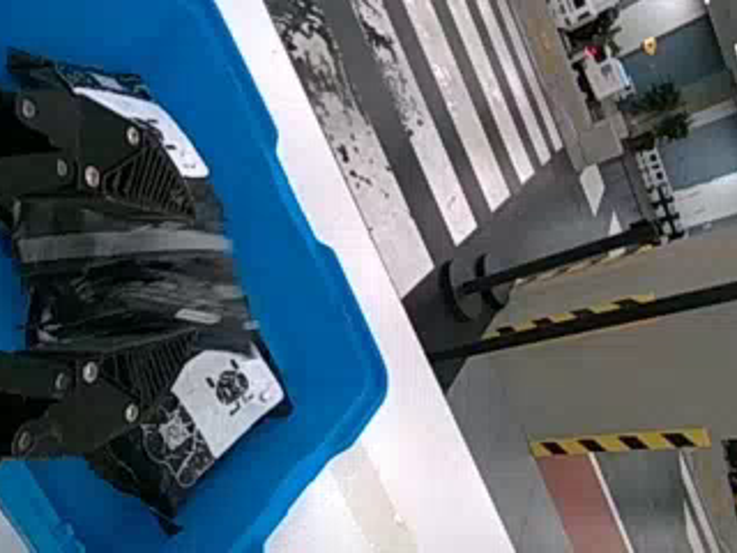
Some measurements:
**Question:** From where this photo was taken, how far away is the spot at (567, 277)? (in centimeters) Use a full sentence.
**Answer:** The z-distance from the camera to the spot at (567, 277) is 286.5 cm.

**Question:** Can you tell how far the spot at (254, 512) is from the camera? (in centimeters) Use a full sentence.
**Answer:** Looking through the camera, the spot at (254, 512) is about 26.7 cm away.

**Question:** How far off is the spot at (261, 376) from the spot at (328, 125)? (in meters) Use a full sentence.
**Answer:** The real-world distance between the spot at (328, 125) and the spot at (261, 376) is approximately 1.766 m.

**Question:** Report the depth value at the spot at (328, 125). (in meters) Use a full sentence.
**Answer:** From the viewpoint of this photo, the spot at (328, 125) is 1.961 m away.

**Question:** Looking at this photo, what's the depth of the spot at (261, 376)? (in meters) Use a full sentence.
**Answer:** The spot at (261, 376) is at a depth of 0.326 m.

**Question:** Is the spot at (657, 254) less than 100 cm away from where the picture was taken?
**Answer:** No.

